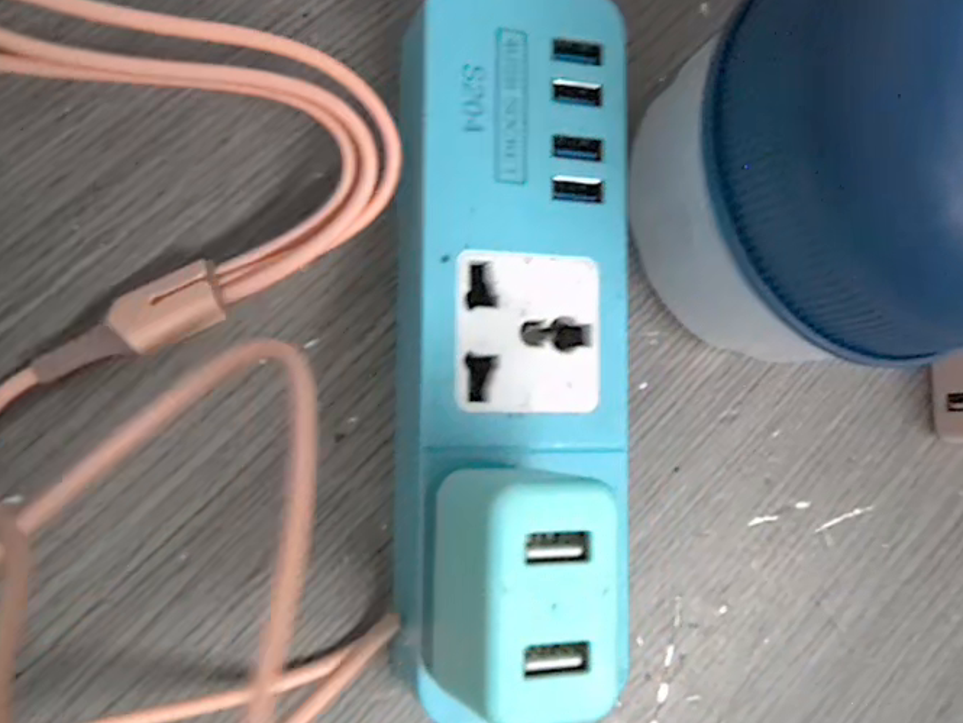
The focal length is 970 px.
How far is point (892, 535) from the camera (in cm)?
28.8
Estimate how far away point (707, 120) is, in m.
0.206
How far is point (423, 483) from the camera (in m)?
0.203
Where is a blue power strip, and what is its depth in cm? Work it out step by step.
Position in the image: (519, 48)
Endpoints: (399, 349), (626, 348)
Apparent size = √((626 − 399)² + (349 − 348)²) = 227 px
Real size ≈ 5.1 cm
Depth = focal length × real size / apparent size = 970 × 5.1 / 227 = 21.8 cm
